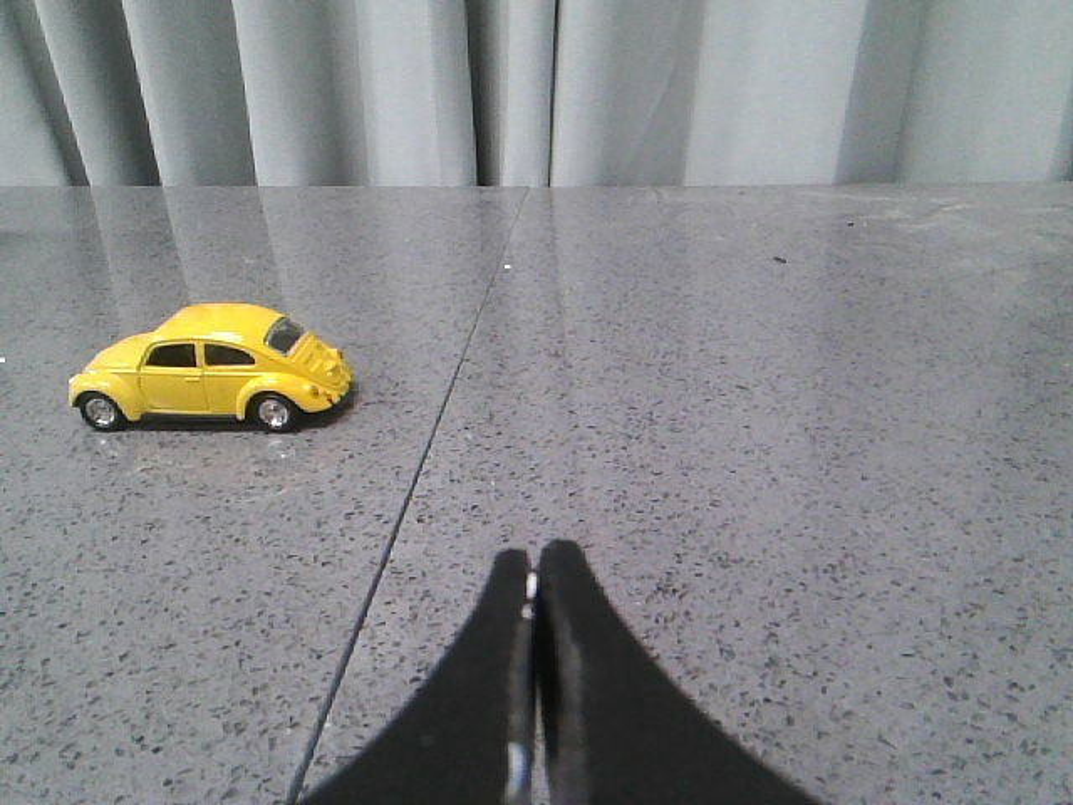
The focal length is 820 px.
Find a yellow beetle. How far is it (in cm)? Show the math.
Position in the image: (222, 359)
Opposite edges: (211, 304), (211, 415)
Apparent size = 415 - 304 = 111 px
Physical size ≈ 4.6 cm
Depth = focal length × physical size / apparent size = 820 × 4.6 / 111 = 34.0 cm
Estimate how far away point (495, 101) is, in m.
0.66
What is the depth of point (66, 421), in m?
0.33
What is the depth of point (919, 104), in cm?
64.5
